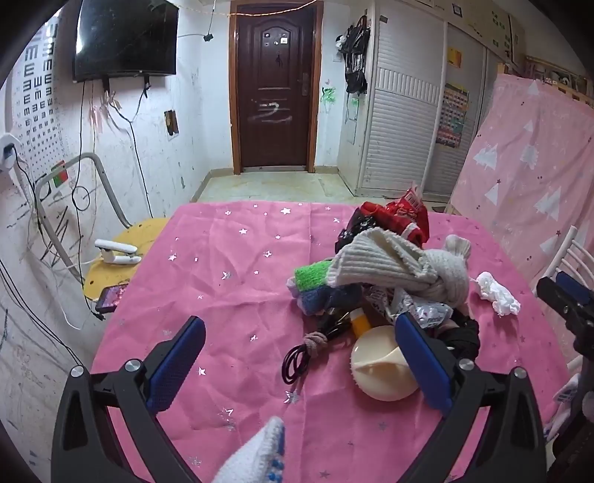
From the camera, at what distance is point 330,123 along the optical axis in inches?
83.24

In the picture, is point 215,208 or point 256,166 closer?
point 215,208

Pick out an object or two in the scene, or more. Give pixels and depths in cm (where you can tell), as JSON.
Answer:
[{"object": "coiled black cable", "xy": [293, 362]}, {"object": "cream round brush", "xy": [379, 372], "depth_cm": 13.2}]

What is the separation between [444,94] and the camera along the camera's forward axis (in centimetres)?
140.0

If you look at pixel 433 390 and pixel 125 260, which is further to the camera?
pixel 125 260

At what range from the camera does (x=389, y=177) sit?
1940mm

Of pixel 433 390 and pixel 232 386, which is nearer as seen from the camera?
pixel 433 390

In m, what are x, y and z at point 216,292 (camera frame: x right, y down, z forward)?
(-0.081, 0.039, 0.216)

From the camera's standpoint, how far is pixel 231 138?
2.119 meters

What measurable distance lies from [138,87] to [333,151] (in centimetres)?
204.9

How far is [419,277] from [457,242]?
87 mm

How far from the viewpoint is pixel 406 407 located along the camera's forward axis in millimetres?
132

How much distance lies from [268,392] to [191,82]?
2.240 meters

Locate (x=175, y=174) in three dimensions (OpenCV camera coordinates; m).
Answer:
(-0.896, -0.576, 1.428)

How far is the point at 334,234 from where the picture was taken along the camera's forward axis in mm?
296

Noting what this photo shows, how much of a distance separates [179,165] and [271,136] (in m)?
1.122

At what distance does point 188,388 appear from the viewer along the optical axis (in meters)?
0.138

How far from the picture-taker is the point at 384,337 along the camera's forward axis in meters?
0.151
